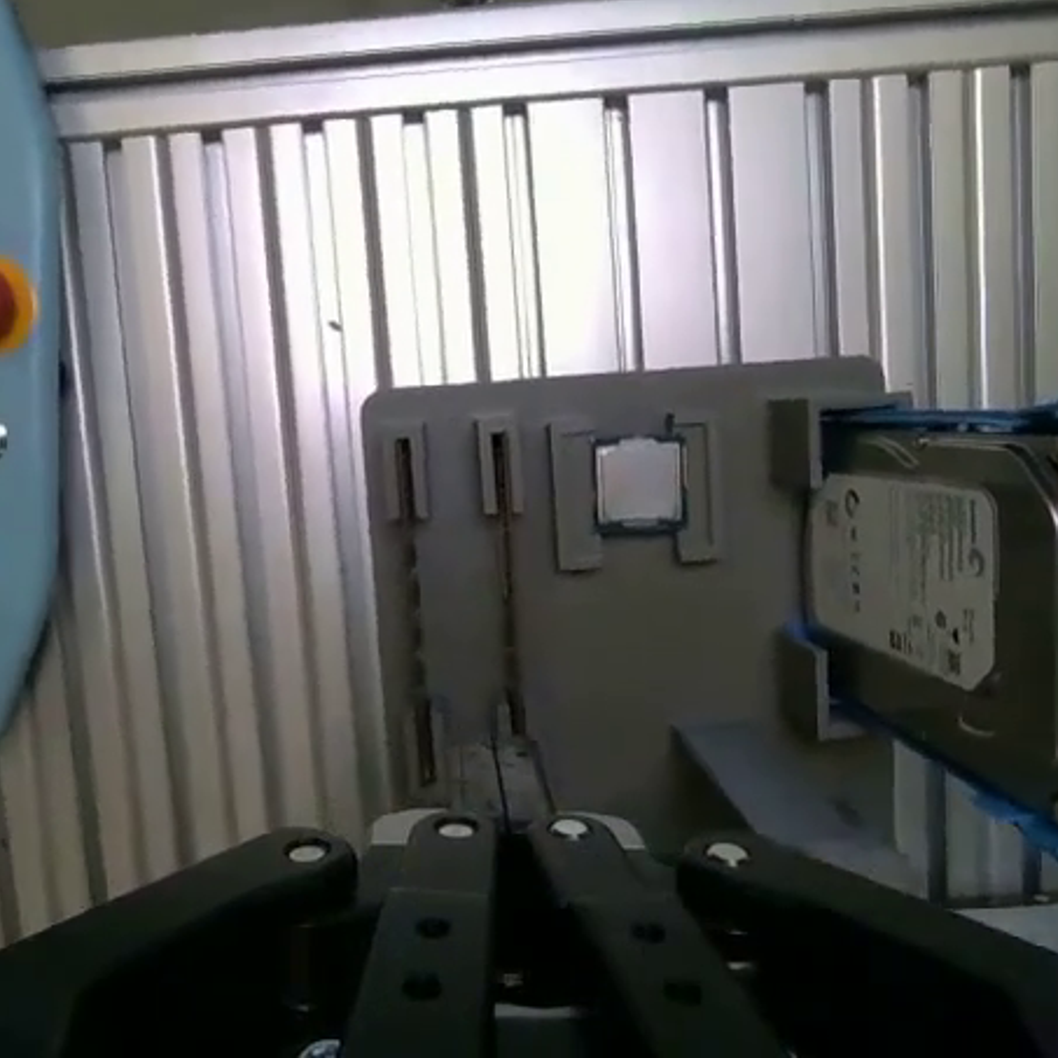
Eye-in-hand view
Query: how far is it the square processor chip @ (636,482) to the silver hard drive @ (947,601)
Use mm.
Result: 117mm.
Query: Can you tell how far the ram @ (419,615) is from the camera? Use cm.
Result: 37.1cm.
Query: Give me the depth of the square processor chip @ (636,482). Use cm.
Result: 35.4cm.
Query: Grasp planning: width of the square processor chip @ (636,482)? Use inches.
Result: 1.3in.
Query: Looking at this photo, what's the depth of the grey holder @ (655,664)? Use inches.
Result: 14.6in.
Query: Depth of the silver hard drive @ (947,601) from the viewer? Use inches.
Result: 10.6in.
